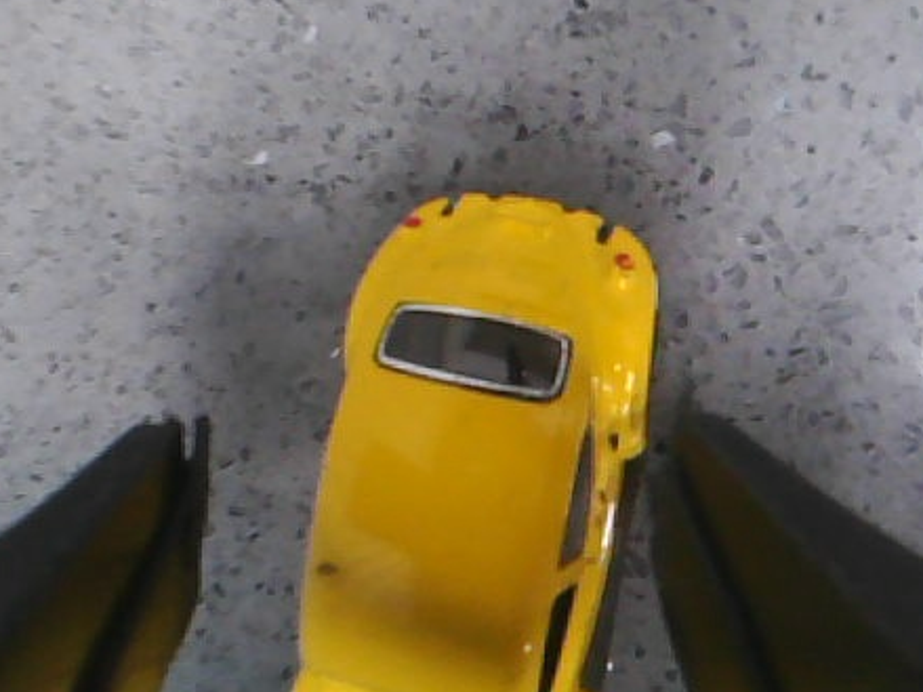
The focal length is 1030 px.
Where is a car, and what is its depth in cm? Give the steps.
Location: (490, 413)
Endpoints: (321, 481), (622, 530)
Size in pixels = sqrt((622 - 321)^2 + (530 - 481)^2) = 305 px
True size: about 4.0 cm
Distance from the camera = focal length * true size / size in pixels = 1030 * 4.0 / 305 = 13.5 cm
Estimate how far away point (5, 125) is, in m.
0.21
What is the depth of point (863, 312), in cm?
15.6
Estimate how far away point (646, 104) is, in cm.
16.5
